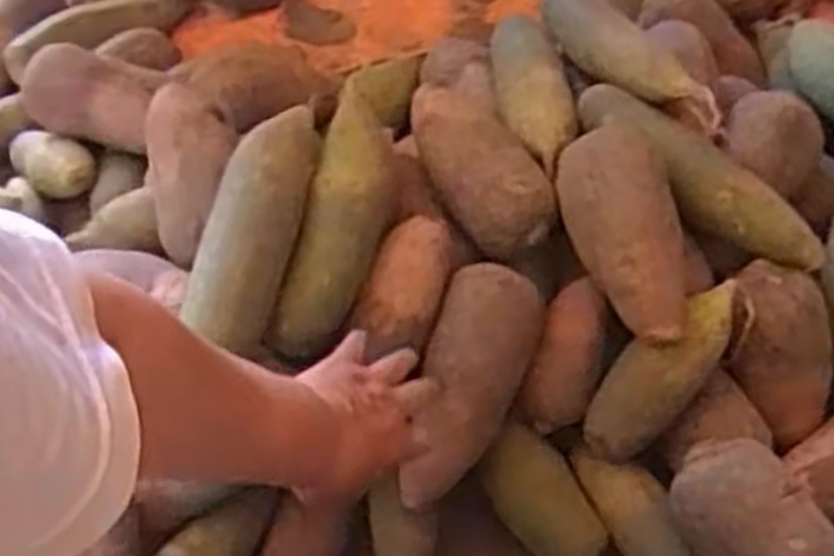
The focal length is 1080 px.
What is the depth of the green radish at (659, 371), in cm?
76.0
